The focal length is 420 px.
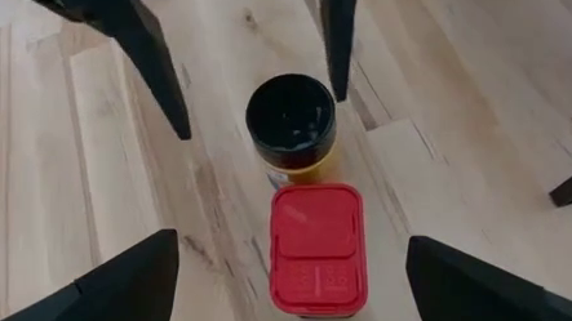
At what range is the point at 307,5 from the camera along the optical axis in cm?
37.4

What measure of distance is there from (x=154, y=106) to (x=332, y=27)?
21.0 centimetres

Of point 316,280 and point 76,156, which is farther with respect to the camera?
point 76,156

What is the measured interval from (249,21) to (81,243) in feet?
0.773

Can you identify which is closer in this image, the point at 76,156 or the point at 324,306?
the point at 324,306

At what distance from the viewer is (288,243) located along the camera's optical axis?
214 millimetres

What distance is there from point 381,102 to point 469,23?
0.097 m

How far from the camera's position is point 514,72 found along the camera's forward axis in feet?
1.067

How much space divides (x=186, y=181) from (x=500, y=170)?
22.7 cm

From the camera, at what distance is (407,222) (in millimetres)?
293

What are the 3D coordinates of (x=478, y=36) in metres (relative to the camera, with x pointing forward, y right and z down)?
(0.341, 0.148, -0.096)

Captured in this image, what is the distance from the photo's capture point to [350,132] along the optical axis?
0.323 m

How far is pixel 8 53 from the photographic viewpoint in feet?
1.321

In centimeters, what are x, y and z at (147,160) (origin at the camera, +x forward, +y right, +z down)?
(33.6, -11.4, 0.0)

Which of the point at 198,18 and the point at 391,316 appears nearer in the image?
the point at 391,316

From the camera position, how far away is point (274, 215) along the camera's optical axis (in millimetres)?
221

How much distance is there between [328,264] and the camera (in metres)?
0.207

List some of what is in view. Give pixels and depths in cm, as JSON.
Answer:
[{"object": "red box", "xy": [318, 250], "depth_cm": 21.0}]
